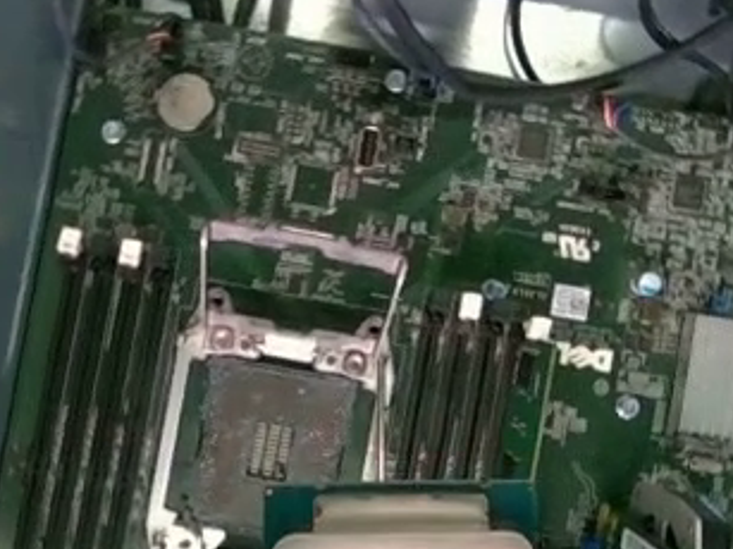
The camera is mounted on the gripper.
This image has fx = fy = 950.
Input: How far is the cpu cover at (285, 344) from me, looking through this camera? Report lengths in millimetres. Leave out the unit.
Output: 325
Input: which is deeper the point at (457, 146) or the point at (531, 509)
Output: point at (457, 146)
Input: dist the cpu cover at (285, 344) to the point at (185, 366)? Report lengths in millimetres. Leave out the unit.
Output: 36
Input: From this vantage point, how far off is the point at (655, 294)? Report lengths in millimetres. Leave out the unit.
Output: 337
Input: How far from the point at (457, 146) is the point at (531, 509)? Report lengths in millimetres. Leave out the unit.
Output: 187
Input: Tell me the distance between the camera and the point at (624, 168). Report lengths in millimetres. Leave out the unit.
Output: 338
